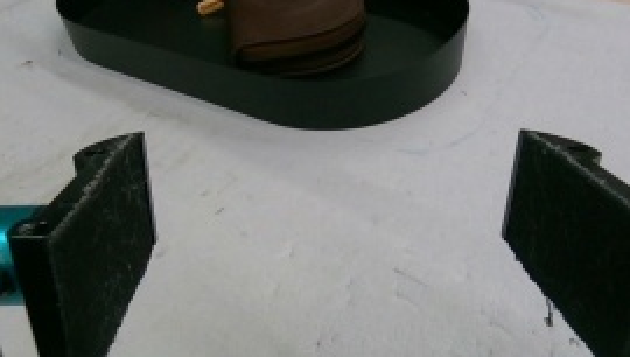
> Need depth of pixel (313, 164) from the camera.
approximately 24.6 centimeters
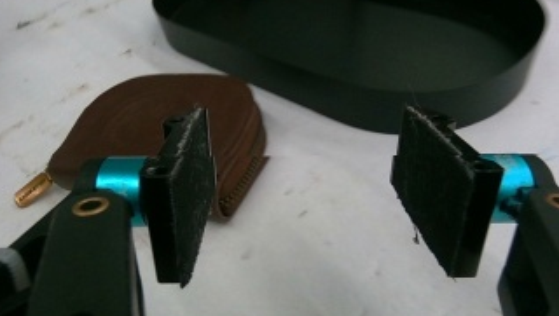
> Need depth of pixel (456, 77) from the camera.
approximately 22.7 centimeters
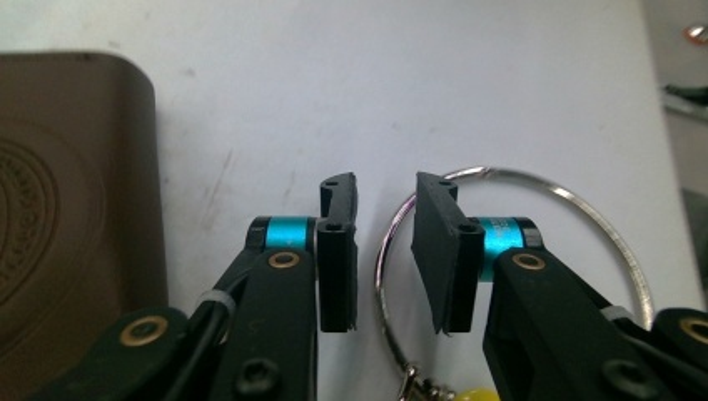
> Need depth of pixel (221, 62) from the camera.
approximately 14.1 centimeters
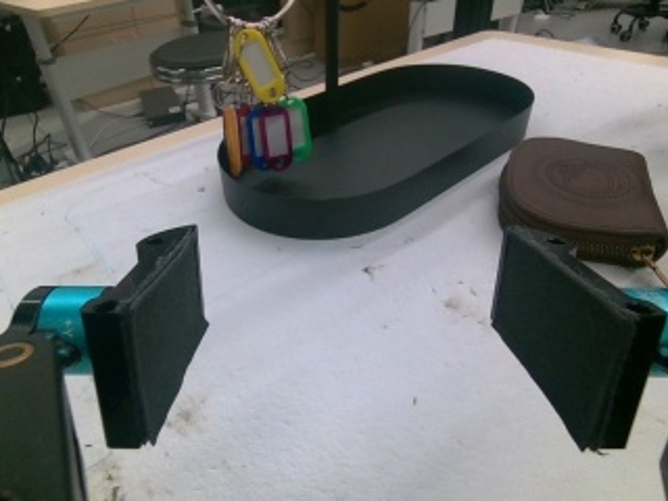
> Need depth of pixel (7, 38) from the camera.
approximately 197.2 centimeters
